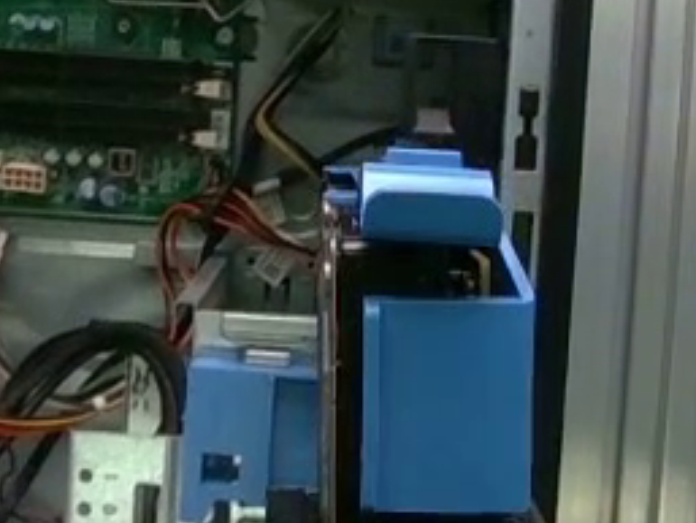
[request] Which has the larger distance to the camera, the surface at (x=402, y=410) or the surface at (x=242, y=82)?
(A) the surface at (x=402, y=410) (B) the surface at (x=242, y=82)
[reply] (B)
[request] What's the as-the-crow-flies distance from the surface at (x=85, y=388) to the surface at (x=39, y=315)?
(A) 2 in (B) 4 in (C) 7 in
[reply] (A)
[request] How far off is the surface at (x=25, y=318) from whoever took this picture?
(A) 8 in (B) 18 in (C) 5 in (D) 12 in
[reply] (B)
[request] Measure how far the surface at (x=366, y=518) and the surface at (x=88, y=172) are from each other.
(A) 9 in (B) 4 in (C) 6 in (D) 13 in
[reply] (D)
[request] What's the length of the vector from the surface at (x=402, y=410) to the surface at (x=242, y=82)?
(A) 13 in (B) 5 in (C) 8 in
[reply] (A)
